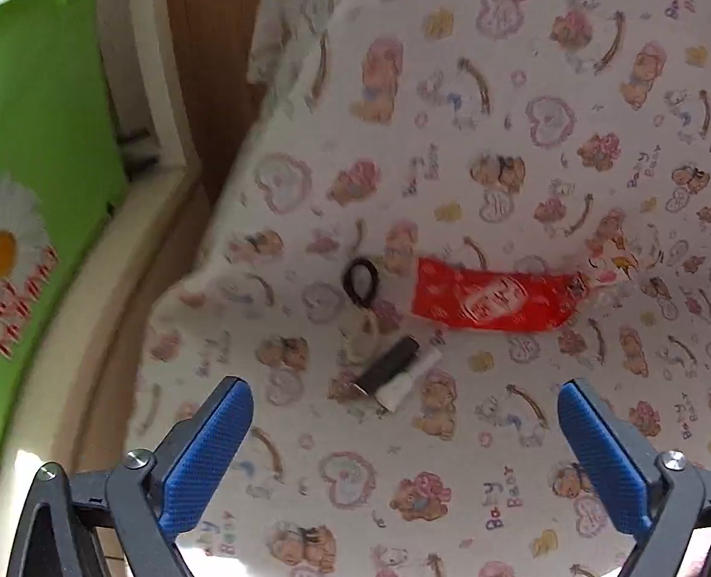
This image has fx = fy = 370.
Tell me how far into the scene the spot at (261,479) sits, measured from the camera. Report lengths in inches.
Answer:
Approximately 8.0 in.
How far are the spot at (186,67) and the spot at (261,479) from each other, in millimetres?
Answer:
I get 546 mm.
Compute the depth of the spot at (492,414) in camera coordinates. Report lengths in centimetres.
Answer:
I'd say 22.2 cm.
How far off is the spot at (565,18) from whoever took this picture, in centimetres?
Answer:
I'd say 13.4 cm.
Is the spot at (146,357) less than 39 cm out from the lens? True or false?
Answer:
True
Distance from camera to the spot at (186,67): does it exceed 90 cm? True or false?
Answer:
False
